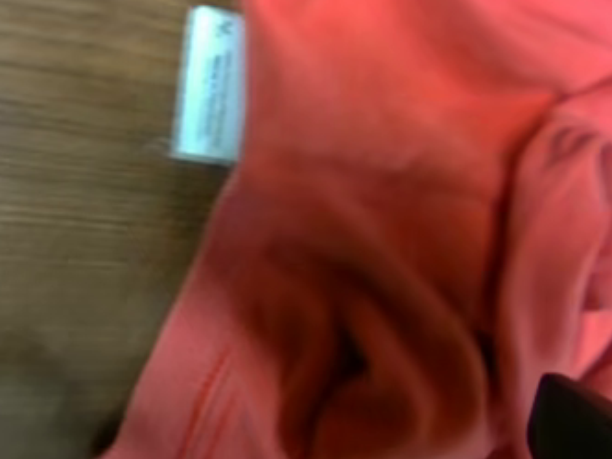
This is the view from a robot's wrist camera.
Measured along its longest side, the small white tag is about 35 mm.
In reality, the small white tag is 15 mm wide.
